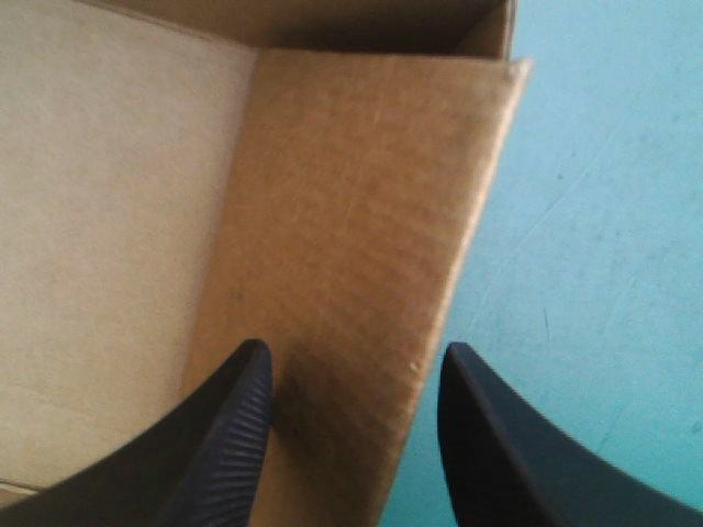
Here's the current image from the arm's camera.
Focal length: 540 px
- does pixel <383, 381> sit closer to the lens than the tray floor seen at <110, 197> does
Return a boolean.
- true
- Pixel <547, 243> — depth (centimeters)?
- approximately 19.9 centimeters
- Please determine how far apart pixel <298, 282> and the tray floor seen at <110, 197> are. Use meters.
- approximately 0.093 meters
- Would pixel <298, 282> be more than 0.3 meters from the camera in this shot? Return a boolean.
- false
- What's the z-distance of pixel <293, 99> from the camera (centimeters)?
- approximately 15.2 centimeters
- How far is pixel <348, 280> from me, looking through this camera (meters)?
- approximately 0.114 meters
